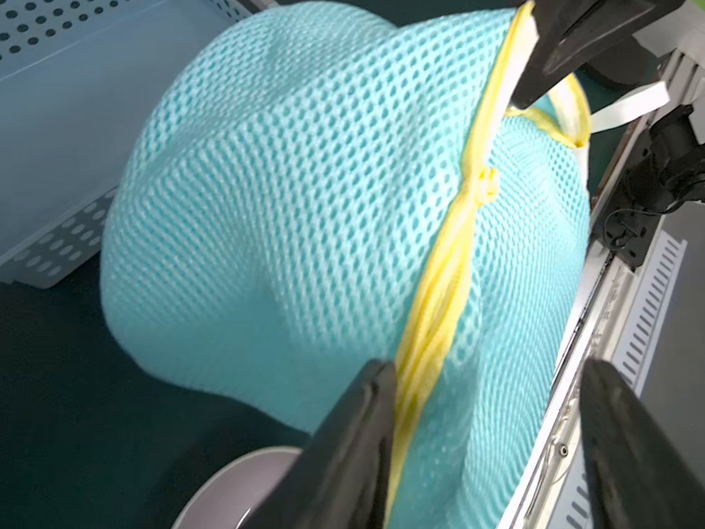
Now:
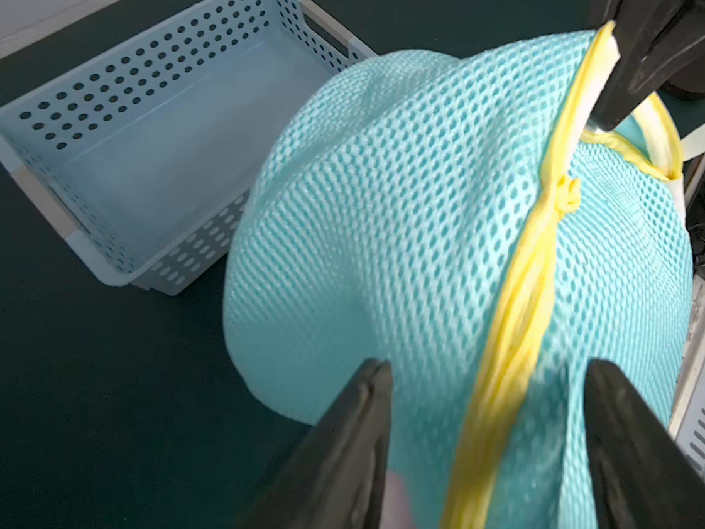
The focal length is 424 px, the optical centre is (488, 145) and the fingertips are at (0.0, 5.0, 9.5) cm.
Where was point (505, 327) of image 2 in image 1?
[424, 313]
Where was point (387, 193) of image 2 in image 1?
[297, 179]
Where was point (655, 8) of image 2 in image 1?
out of view
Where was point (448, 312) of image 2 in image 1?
[369, 302]
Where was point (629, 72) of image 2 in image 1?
[546, 53]
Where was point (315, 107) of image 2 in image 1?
[205, 67]
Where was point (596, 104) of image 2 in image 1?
[515, 88]
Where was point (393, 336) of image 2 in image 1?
[308, 326]
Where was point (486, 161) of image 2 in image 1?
[406, 151]
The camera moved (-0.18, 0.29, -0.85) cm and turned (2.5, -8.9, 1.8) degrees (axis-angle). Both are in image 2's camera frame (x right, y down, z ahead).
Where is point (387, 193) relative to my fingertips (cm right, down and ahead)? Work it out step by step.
Same point in image 1: (297, 179)
Lens distortion: small
With the camera's turn undone = (297, 179) rotated by (-2.5, 8.9, -1.8) degrees = (372, 200)
Disparity in x = 372 - 387 = -15 px
Pixels from centre = 372 - 488 = -116 px
Depth = (focal length * move right - pixels from centre * move ahead) / disparity = (424 * (-0.18) - (-116) * (-0.85)) / (-15) = (-76.32 - 98.6) / (-15) = -174.92 / (-15) = 11.7 cm
Right of the camera = (x - centre x) * depth / focal length = (387 - 488) * 11.7 / 424 = -2.8 cm
Down from the camera = (y - centre y) * depth / focal length = (193 - 145) * 11.7 / 424 = 1.3 cm
Offset = (right, down, depth) - fingertips = (-2.8, 1.3, 11.7) - (0.0, 5.0, 9.5) = (-2.8, -3.7, 2.2) cm
Between the fingers? no
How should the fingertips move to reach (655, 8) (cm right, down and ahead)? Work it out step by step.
Same point in image 1: out of view, so can't triangulate
Depth ≈ 12.2 cm
Right of the camera ≈ 4.8 cm
Down from the camera ≈ -3.7 cm
Offset = (right, down, depth) - fingertips = (4.8, -3.7, 12.2) - (0.0, 5.0, 9.5) = (4.8, -8.7, 2.7) cm
Between the fingers? no
